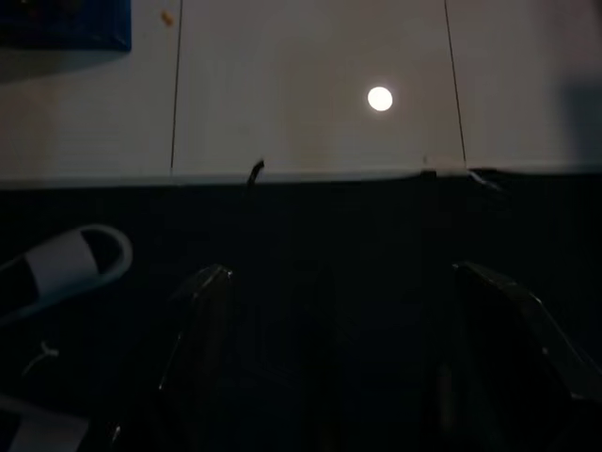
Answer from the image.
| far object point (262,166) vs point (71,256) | Point (262,166) |
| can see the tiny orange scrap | Yes |
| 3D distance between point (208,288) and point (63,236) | 57.1 centimetres |
